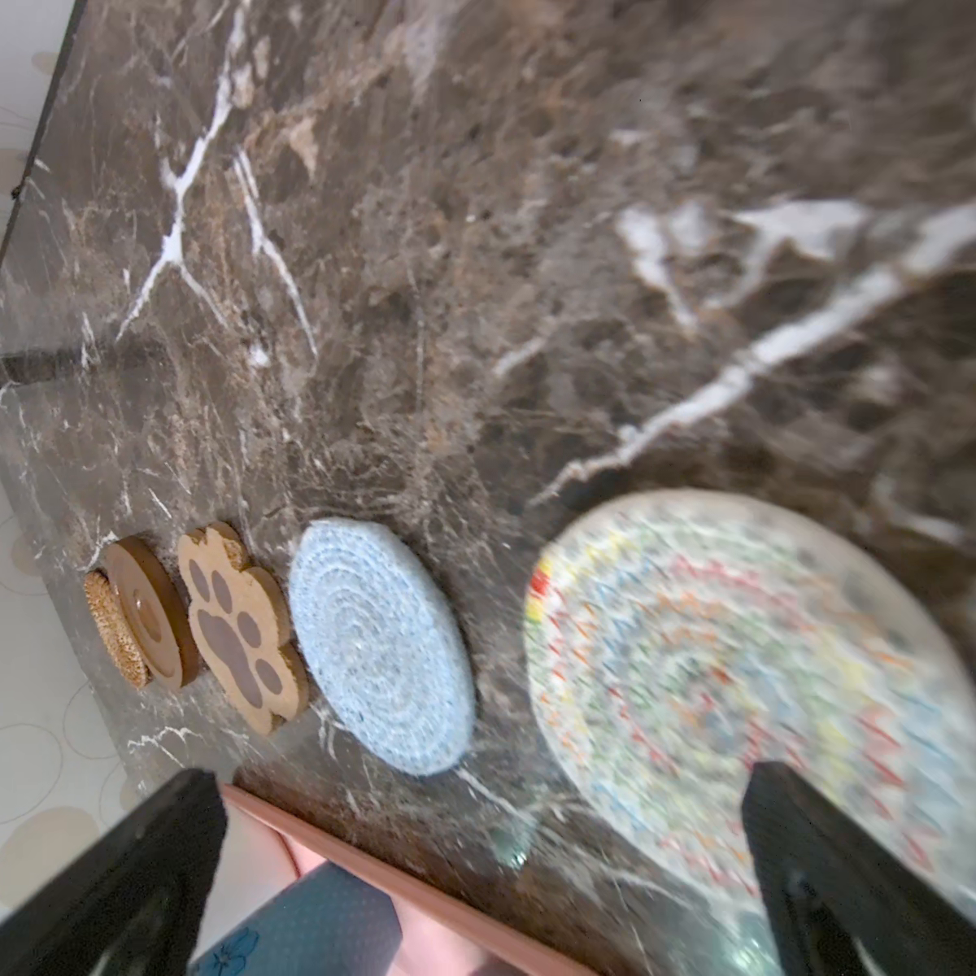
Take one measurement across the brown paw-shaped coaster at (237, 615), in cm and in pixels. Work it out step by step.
Physical size ~ 10.4 cm
Opposite edges: (202, 528), (279, 716)
Size in the image = sqrt((279 - 202)**2 + (716 - 528)**2) = 203 px
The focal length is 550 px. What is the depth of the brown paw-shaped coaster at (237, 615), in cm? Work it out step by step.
Distance from the camera = focal length * physical size / size in the image = 550 * 10.4 / 203 = 28.2 cm
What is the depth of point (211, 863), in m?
0.094
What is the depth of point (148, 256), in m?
0.253
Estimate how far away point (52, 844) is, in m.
0.681
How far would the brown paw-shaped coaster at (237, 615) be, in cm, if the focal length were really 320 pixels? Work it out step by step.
Distance from the camera = focal length * physical size / size in the image = 320 * 10.4 / 203 = 16.4 cm
